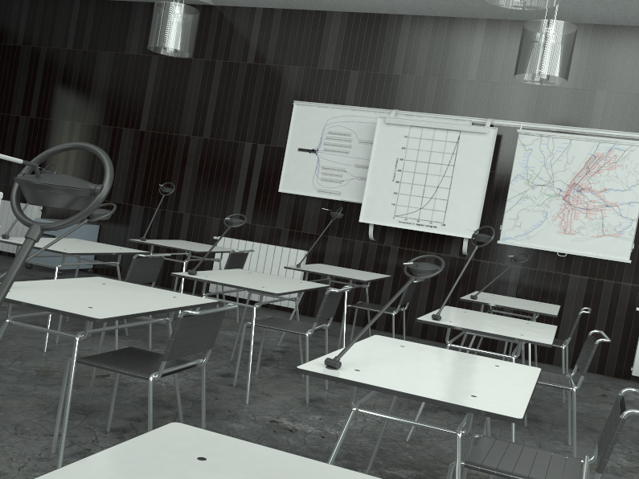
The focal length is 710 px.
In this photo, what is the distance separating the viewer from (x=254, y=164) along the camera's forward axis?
784 centimetres

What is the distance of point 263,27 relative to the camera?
7.89 m

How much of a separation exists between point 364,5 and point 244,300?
339cm

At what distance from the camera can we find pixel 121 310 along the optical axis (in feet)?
9.12

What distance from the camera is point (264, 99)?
25.7 ft

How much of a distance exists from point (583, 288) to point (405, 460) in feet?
12.5

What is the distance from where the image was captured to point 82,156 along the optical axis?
340 inches

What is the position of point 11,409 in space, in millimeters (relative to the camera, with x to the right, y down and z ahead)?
(-1463, 808, 3433)

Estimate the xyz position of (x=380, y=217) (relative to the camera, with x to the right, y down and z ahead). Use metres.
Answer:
(0.61, -0.22, 7.10)

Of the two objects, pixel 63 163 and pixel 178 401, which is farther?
pixel 63 163

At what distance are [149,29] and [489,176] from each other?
4350 millimetres

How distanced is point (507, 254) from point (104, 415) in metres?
4.47

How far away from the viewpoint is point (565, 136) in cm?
656

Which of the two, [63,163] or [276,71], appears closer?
[276,71]

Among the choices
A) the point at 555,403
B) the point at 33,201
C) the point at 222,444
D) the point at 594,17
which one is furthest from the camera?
the point at 594,17

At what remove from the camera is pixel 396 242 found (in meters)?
7.26

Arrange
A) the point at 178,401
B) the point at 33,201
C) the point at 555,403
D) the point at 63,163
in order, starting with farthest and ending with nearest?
the point at 63,163 > the point at 555,403 > the point at 178,401 > the point at 33,201

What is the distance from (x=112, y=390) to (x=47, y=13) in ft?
21.4

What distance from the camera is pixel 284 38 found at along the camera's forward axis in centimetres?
779

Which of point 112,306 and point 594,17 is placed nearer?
point 112,306

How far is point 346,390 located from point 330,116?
3645 millimetres

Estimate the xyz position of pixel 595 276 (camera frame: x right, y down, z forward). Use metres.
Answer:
(2.58, 0.34, 6.60)

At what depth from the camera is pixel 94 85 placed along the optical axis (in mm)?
8617
